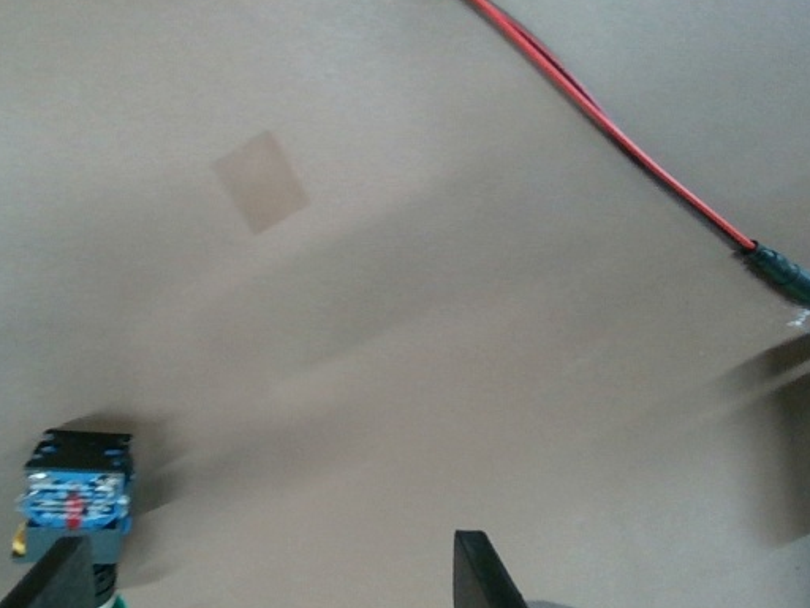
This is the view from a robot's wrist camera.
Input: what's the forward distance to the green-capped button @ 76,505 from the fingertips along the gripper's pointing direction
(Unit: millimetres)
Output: It's 50mm.
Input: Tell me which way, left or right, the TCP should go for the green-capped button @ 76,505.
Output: Left for the green-capped button @ 76,505.
